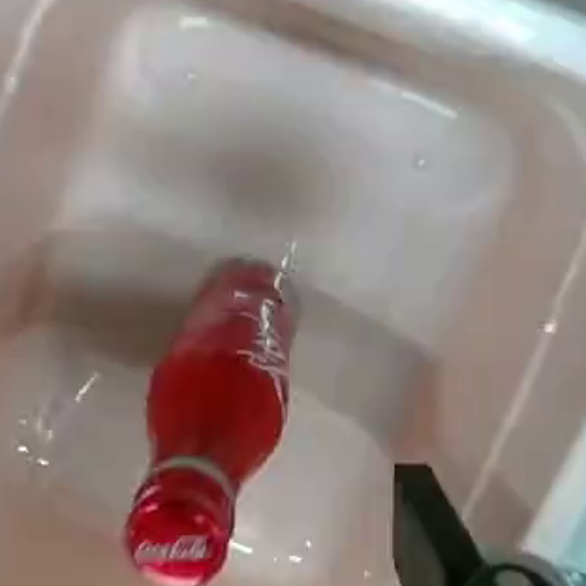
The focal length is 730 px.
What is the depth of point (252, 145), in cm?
34.6
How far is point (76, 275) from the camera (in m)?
0.373
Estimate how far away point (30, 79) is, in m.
0.277
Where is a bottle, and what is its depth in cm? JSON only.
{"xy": [218, 385], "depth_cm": 24.4}
